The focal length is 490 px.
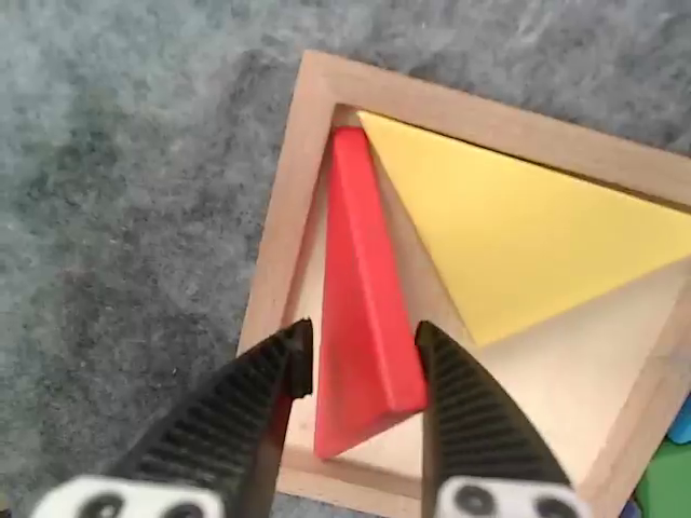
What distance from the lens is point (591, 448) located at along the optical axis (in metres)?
0.143

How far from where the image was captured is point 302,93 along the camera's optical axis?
11.9 centimetres

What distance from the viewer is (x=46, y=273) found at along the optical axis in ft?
0.459

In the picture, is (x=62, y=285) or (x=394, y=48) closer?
(x=394, y=48)

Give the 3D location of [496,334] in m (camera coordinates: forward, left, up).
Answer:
(0.129, -0.041, -0.021)

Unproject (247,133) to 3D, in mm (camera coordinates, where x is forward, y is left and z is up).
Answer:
(127, 24, 31)

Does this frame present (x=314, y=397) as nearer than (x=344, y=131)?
No

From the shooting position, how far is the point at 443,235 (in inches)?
4.88

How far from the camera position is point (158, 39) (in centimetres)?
12.2

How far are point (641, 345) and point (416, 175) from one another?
0.078m

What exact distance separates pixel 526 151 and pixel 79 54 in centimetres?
11.3

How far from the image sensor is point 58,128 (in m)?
0.129

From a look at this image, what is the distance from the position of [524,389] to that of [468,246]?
0.047 m

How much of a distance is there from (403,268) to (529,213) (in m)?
0.034

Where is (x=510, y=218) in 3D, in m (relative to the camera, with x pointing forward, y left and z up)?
(0.121, -0.042, 0.008)

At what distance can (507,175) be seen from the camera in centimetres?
11.9

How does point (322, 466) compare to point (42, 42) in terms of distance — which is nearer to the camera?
point (42, 42)

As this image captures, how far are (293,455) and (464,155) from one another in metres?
0.098

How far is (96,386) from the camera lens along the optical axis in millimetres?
149

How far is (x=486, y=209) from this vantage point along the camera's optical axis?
12.2cm
